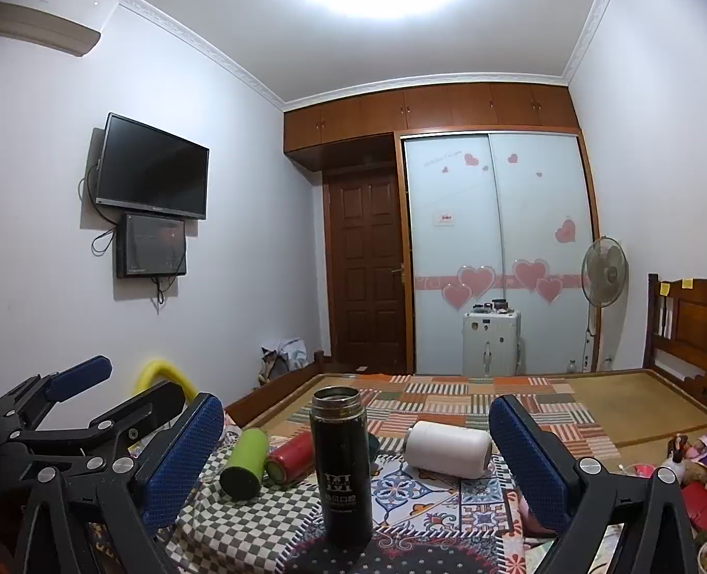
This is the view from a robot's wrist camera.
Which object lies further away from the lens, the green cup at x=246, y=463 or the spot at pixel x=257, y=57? The spot at pixel x=257, y=57.
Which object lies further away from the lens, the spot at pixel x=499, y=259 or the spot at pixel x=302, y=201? The spot at pixel x=302, y=201.
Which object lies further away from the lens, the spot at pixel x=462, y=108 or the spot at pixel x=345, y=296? The spot at pixel x=345, y=296.
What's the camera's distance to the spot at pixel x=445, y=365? Around 2.33 m.
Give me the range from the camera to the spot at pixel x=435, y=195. Around 2.33 m.
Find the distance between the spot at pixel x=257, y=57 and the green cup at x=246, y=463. Around 2.47 m.
